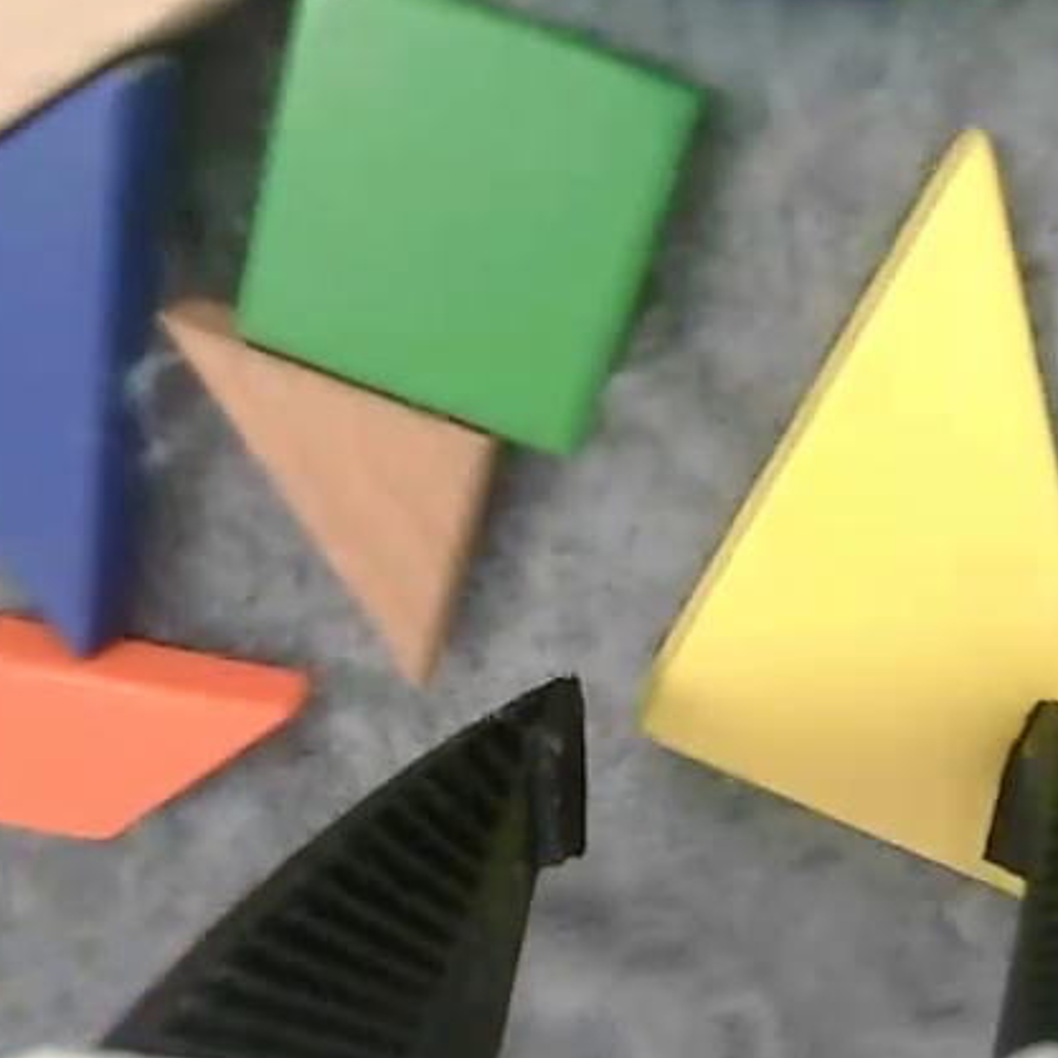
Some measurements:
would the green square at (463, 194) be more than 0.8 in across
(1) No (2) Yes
(2) Yes
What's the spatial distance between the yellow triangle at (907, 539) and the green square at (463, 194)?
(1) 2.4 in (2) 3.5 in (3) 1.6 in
(1) 2.4 in
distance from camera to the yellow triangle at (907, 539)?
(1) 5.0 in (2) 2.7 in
(1) 5.0 in
